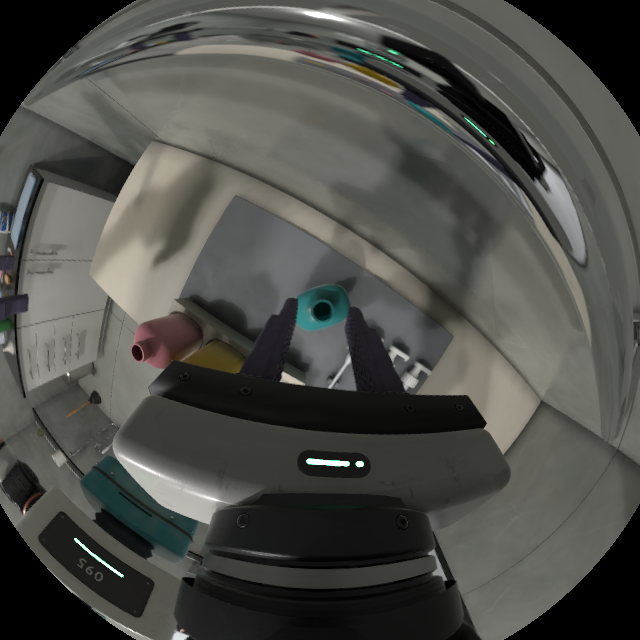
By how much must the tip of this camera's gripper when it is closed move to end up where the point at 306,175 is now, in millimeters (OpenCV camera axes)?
(-18, -163, 13)

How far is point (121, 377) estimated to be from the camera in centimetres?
119.4

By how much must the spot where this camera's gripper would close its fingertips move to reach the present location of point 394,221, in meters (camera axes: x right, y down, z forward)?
(0.079, -0.101, 0.007)

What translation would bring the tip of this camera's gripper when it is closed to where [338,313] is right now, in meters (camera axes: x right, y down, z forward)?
(0.018, -0.002, 0.031)

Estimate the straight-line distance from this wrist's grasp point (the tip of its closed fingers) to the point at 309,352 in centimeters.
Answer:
15.2

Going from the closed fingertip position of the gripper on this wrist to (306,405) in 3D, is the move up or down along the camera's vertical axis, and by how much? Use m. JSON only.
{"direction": "down", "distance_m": 0.033}

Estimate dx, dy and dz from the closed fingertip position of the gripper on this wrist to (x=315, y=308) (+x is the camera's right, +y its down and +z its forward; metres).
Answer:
(-0.009, -0.012, 0.126)

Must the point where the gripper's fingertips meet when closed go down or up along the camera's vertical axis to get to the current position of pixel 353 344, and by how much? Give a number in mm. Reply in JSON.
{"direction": "down", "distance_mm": 23}

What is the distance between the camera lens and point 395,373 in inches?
4.39

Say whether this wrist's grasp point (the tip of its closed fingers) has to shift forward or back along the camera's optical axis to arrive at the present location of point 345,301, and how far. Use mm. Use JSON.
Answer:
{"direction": "forward", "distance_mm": 34}

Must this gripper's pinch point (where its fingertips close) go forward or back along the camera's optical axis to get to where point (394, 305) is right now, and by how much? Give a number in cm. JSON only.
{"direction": "forward", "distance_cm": 13.1}

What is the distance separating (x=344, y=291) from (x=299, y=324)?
0.205 ft

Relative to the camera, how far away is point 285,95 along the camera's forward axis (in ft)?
0.316

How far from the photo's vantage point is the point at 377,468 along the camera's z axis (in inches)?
1.89

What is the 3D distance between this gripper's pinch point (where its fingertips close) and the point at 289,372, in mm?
147

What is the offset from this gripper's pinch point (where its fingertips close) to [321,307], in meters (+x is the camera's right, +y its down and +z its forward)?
(0.000, -0.014, 0.126)

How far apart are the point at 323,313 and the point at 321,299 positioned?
11.3 centimetres

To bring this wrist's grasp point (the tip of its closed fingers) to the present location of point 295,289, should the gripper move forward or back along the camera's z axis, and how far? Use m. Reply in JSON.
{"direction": "forward", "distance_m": 0.124}

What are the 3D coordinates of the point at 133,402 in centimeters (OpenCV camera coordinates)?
(-146.6, 64.9, 122.9)
